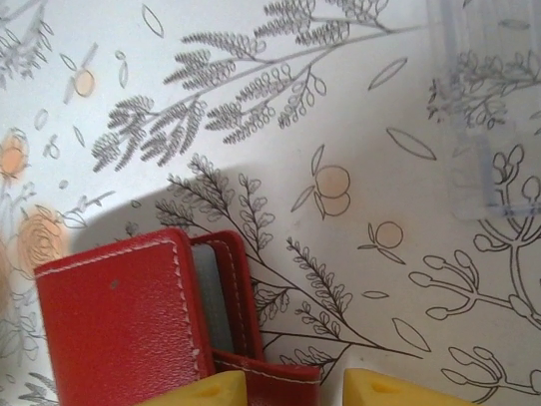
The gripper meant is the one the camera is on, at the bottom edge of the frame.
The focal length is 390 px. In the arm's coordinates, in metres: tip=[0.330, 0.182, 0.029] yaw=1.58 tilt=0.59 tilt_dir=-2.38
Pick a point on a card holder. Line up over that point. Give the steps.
Card holder: at (118, 319)
Where the gripper would land: (299, 383)
Error right in the image ≈ -0.052 m
Error up in the image ≈ 0.013 m
Image right, in the arm's axes = (cos(yaw), sin(yaw)) = (cos(1.58), sin(1.58)) = (-0.009, 1.000)
Image up, in the arm's axes = (-sin(yaw), cos(yaw)) = (-1.000, -0.009)
Move = error right × image right + error up × image up = -0.052 × (-0.009, 1.000) + 0.013 × (-1.000, -0.009) = (-0.013, -0.052) m
New position = tip + move = (0.330, 0.182) + (-0.013, -0.052) = (0.317, 0.130) m
Length of the move = √((-0.013)² + (-0.052)²) = 0.054 m
Lined up before the move (within 0.02 m)? 0.054 ≥ 0.02, so no
